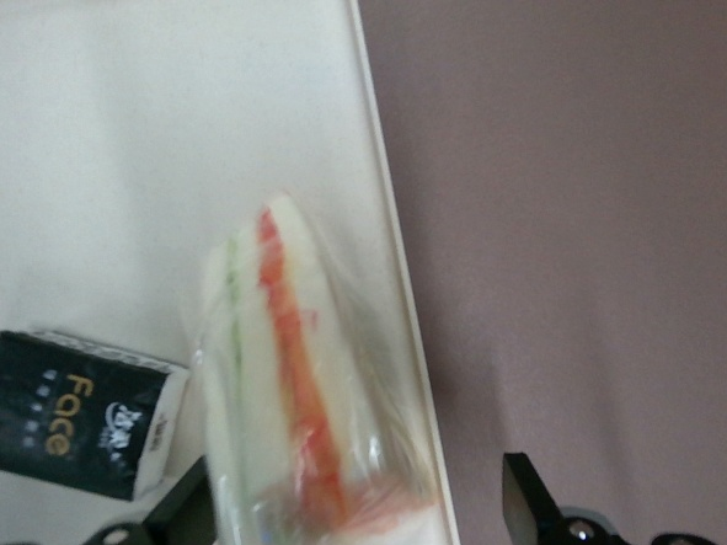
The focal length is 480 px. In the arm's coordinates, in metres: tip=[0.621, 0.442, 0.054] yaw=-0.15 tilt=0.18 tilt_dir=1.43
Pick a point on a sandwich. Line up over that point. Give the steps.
Sandwich: at (301, 406)
Where the gripper would land: (369, 458)
Gap right in the picture ≈ -0.022 m
Gap up in the picture ≈ 0.018 m
Picture right, in the arm's axes = (cos(yaw), sin(yaw)) = (cos(-0.15), sin(-0.15)) = (0.989, -0.149)
Picture up, in the arm's axes = (-sin(yaw), cos(yaw)) = (0.149, 0.989)
Move = gap right * picture right + gap up * picture up = -0.022 * (0.989, -0.149) + 0.018 * (0.149, 0.989) = (-0.019, 0.021) m
Target = tip + move = (0.621, 0.442) + (-0.019, 0.021) = (0.602, 0.463) m
Distance to move = sqrt((-0.019)^2 + 0.021^2) = 0.028 m
Already lined up (within 0.02 m)? 0.028 >= 0.02, so no
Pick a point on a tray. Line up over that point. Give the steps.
Tray: at (124, 148)
Where the gripper would land: (369, 458)
Gap right in the picture ≈ -0.118 m
Gap up in the picture ≈ 0.128 m
Picture right, in the arm's axes = (cos(yaw), sin(yaw)) = (cos(-0.15), sin(-0.15)) = (0.989, -0.149)
Picture up, in the arm's axes = (-sin(yaw), cos(yaw)) = (0.149, 0.989)
Move = gap right * picture right + gap up * picture up = -0.118 * (0.989, -0.149) + 0.128 * (0.149, 0.989) = (-0.098, 0.144) m
Target = tip + move = (0.621, 0.442) + (-0.098, 0.144) = (0.523, 0.586) m
Distance to move = sqrt((-0.098)^2 + 0.144^2) = 0.174 m
Already lined up (within 0.02 m)? 0.174 >= 0.02, so no
